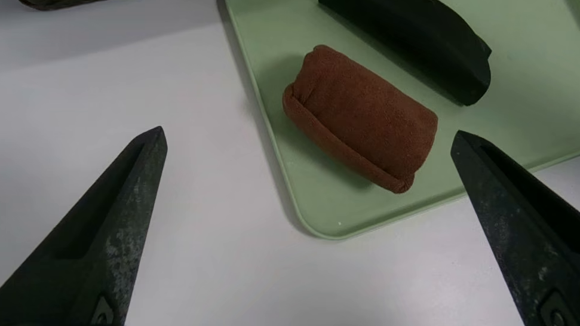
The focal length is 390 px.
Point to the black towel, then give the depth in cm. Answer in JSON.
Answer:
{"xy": [407, 36], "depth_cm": 34.4}

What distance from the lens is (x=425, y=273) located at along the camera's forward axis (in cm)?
33.1

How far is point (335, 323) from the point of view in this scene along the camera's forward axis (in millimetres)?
310

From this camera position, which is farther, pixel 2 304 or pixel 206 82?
pixel 206 82

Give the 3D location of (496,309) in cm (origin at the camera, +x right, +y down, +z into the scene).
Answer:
(17.6, 12.5, 33.4)

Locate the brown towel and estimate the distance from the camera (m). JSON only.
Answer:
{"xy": [361, 117], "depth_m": 0.286}

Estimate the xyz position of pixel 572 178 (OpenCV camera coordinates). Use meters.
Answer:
(0.270, 0.014, 0.374)

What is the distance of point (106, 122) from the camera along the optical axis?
1.039ft

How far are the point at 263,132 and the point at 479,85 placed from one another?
195mm

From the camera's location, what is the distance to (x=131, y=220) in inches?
3.63

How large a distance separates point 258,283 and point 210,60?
197 millimetres

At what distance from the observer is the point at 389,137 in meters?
0.287

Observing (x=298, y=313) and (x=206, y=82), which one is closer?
(x=298, y=313)

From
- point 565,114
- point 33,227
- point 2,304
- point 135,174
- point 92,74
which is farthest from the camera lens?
point 565,114

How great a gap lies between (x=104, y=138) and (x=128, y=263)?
255mm

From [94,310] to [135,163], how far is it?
0.133ft

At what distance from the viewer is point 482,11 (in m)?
0.401

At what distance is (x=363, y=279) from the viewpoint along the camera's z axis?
32.2 centimetres

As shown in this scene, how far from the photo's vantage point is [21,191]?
294 millimetres
